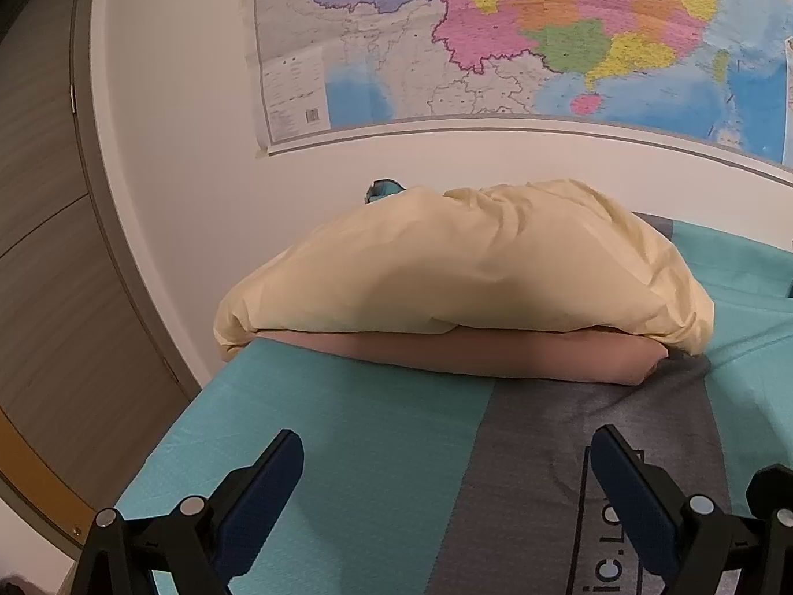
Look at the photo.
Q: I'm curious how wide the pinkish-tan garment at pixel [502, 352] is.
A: Approximately 3.0cm.
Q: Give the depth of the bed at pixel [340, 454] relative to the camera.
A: Approximately 19.8cm.
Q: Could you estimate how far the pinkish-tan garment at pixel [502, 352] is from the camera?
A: Approximately 21.8cm.
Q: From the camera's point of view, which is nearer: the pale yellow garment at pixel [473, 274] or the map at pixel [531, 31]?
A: The pale yellow garment.
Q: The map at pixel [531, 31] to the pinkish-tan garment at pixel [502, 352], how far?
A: Approximately 34.8cm.
